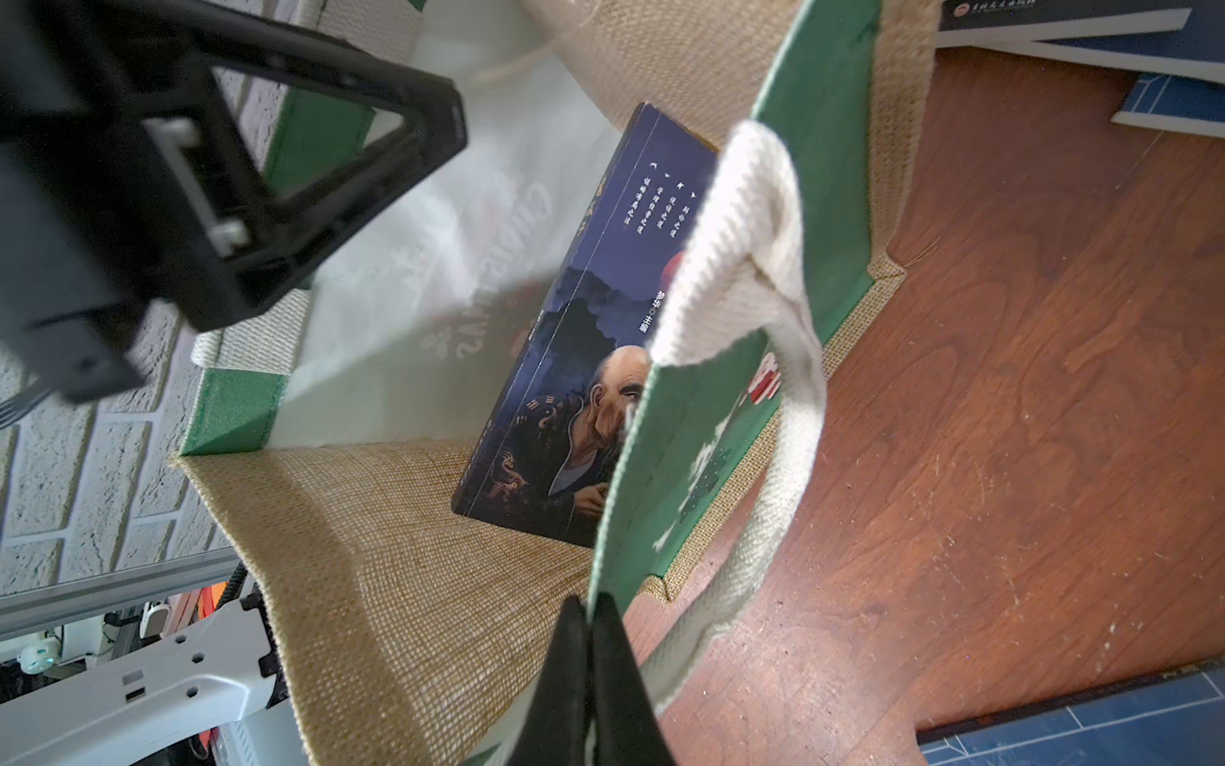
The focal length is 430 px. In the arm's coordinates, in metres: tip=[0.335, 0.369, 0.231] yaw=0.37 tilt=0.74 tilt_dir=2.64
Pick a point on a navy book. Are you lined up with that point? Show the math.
Navy book: pixel (542, 464)
Where the gripper would land if lowered straight down: (771, 490)
Gap right in the image ≈ -0.095 m
Gap up in the image ≈ 0.020 m
Image right, in the arm's axes = (cos(yaw), sin(yaw)) = (cos(0.37), sin(0.37)) = (0.932, 0.362)
Image up, in the arm's axes = (-sin(yaw), cos(yaw)) = (-0.362, 0.932)
Move = gap right × image right + gap up × image up = -0.095 × (0.932, 0.362) + 0.020 × (-0.362, 0.932) = (-0.096, -0.016) m
Target = tip + move = (0.335, 0.369) + (-0.096, -0.016) = (0.239, 0.353) m
Distance to move = √((-0.096)² + (-0.016)²) = 0.097 m
Lined up (within 0.02 m)? 0.097 ≥ 0.02, so no
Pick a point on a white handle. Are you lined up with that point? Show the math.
White handle: pixel (755, 200)
Where the gripper would land if lowered straight down: (771, 490)
Gap right in the image ≈ 0.038 m (measured in the arm's xy plane; from this camera angle, the point appears left of the landing spot)
Gap up in the image ≈ 0.073 m
Image right, in the arm's axes = (cos(yaw), sin(yaw)) = (cos(0.37), sin(0.37)) = (0.932, 0.362)
Image up, in the arm's axes = (-sin(yaw), cos(yaw)) = (-0.362, 0.932)
Move = gap right × image right + gap up × image up = 0.038 × (0.932, 0.362) + 0.073 × (-0.362, 0.932) = (0.009, 0.082) m
Target = tip + move = (0.335, 0.369) + (0.009, 0.082) = (0.344, 0.451) m
Distance to move = √(0.009² + 0.082²) = 0.082 m
Lined up (within 0.02 m)? 0.082 ≥ 0.02, so no
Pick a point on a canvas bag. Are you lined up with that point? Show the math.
Canvas bag: pixel (415, 599)
Where the gripper would land if lowered straight down: (771, 490)
Gap right in the image ≈ -0.114 m
Gap up in the image ≈ -0.030 m
Image right, in the arm's axes = (cos(yaw), sin(yaw)) = (cos(0.37), sin(0.37)) = (0.932, 0.362)
Image up, in the arm's axes = (-sin(yaw), cos(yaw)) = (-0.362, 0.932)
Move = gap right × image right + gap up × image up = -0.114 × (0.932, 0.362) + (-0.030) × (-0.362, 0.932) = (-0.095, -0.069) m
Target = tip + move = (0.335, 0.369) + (-0.095, -0.069) = (0.240, 0.300) m
Distance to move = √((-0.095)² + (-0.069)²) = 0.117 m
Lined up (within 0.02 m)? 0.117 ≥ 0.02, so no
